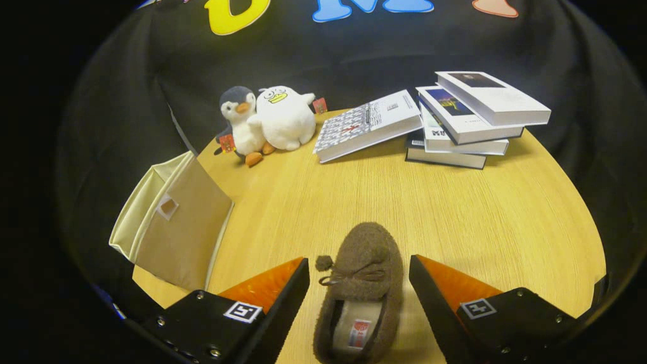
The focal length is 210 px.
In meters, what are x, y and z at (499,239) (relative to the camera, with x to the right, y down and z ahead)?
(0.249, 0.099, 0.209)

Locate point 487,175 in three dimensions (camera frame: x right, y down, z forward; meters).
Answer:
(0.297, -0.014, 0.293)

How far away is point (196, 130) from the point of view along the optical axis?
91.5cm

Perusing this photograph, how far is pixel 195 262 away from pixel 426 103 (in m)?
0.634

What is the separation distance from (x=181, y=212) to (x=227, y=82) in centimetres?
62.7

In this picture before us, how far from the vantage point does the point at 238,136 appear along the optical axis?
0.530m

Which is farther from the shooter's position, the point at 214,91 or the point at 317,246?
the point at 214,91

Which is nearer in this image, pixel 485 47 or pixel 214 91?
pixel 485 47

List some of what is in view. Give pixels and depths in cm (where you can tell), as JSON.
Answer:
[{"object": "beige fabric box", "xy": [172, 228]}, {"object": "fuzzy brown shoe", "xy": [361, 295], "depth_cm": 18.5}, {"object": "woodgrain counter", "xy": [455, 216], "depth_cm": 27.0}]

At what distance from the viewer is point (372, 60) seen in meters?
0.507

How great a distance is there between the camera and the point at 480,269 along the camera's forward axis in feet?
0.641

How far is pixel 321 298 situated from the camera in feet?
0.842

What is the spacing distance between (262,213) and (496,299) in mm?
423

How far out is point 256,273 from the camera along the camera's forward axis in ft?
1.053

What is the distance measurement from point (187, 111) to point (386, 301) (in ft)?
3.696

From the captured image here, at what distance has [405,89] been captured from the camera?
550 millimetres

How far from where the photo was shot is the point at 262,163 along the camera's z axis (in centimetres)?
57.2
